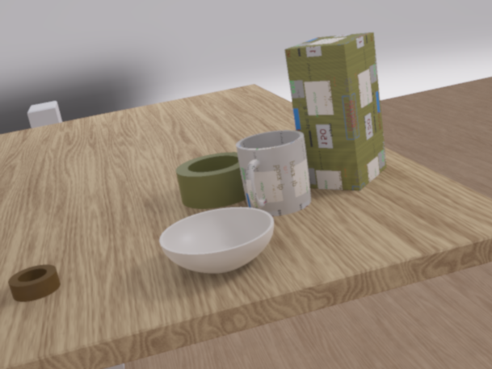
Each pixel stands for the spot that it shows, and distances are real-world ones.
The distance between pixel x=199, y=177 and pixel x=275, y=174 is 12 centimetres.
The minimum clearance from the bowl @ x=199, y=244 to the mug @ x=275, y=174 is 3 centimetres.
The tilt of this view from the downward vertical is 72°.
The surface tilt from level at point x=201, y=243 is 37°.
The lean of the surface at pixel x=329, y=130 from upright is 0°.
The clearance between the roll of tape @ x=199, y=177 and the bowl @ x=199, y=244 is 12 centimetres.
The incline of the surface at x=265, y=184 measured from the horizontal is 89°.
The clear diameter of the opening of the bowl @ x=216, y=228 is 12 centimetres.
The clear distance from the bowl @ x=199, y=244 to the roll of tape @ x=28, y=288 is 12 centimetres.
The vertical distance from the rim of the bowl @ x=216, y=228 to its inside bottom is 4 centimetres.
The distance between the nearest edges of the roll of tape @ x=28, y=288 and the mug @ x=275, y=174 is 24 centimetres.
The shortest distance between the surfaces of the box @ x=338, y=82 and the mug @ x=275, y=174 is 2 centimetres.
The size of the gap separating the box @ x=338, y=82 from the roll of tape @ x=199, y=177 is 7 centimetres.
